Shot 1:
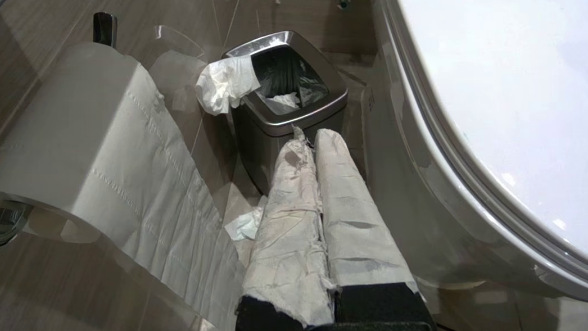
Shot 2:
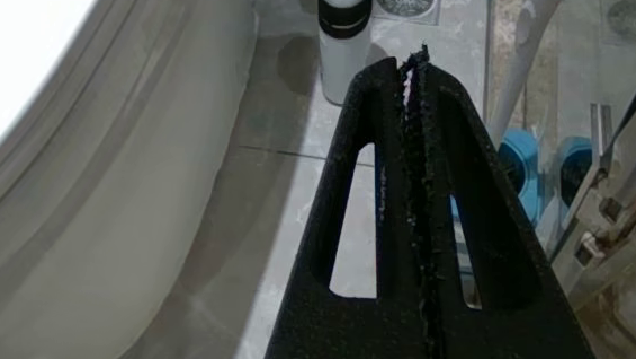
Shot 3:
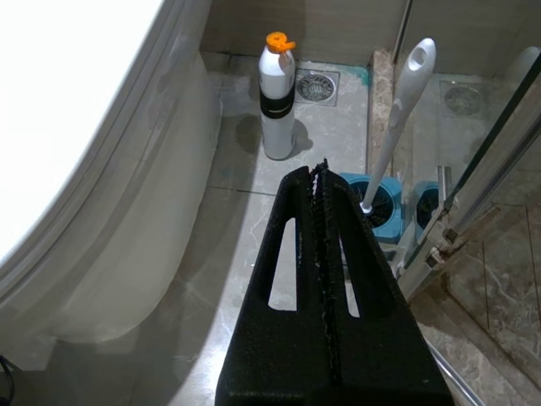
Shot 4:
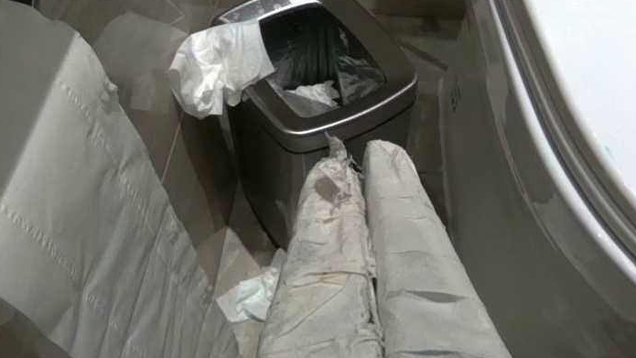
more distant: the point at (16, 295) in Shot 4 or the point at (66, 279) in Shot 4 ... the point at (66, 279) in Shot 4
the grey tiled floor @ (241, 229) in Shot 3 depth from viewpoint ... 76.9 centimeters
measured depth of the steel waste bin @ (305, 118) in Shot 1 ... 61.3 centimeters
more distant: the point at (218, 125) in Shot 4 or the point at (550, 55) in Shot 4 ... the point at (218, 125) in Shot 4
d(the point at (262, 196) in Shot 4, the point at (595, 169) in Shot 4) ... 45.0 centimeters
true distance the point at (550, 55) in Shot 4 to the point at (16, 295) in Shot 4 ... 37.3 centimeters
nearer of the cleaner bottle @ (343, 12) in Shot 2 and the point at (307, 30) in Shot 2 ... the cleaner bottle @ (343, 12) in Shot 2
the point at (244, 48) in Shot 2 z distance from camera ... 89.1 centimeters
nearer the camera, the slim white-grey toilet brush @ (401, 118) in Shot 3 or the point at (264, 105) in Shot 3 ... the slim white-grey toilet brush @ (401, 118) in Shot 3
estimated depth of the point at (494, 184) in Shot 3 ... 33.5 centimeters
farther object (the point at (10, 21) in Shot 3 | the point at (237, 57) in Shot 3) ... the point at (237, 57) in Shot 3
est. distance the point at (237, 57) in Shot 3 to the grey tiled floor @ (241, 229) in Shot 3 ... 45.1 centimeters
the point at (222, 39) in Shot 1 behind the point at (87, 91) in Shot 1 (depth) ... 53.9 centimeters
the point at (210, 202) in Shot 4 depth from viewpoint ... 79.4 centimeters
